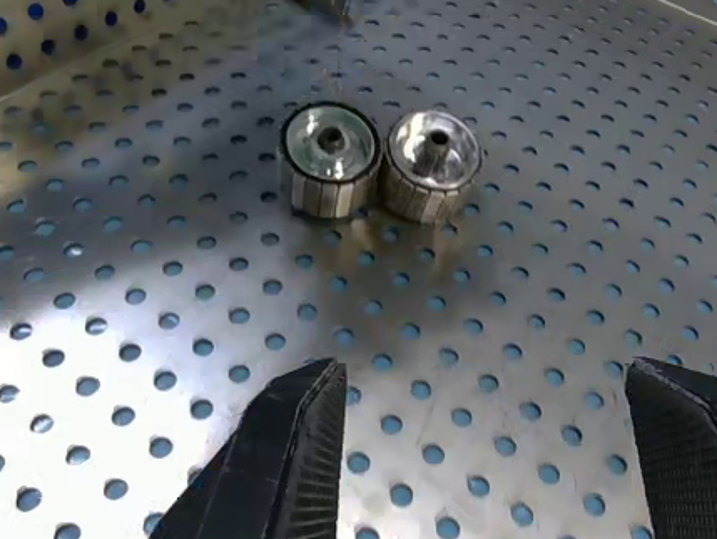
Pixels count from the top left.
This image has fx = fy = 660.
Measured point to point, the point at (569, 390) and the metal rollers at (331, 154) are 0.112 meters apart.
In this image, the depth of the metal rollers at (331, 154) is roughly 0.231 meters.
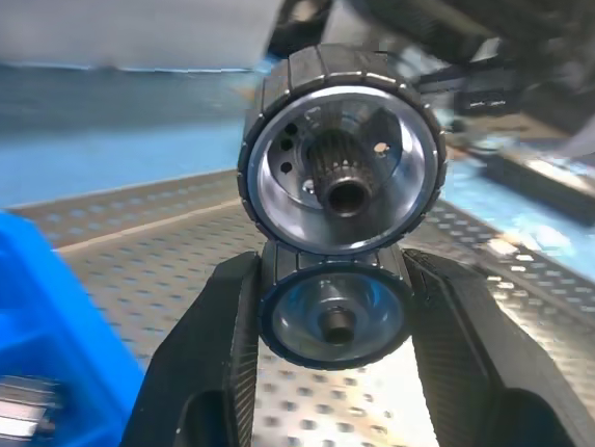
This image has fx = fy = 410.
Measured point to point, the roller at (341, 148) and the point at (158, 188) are 0.283 meters apart.
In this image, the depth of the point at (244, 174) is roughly 0.083 meters.
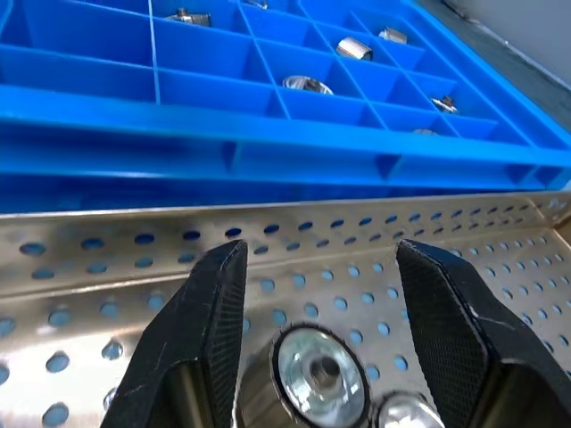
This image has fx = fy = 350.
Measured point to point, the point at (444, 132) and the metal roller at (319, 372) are 0.178 meters apart.
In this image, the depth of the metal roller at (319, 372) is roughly 0.105 meters.
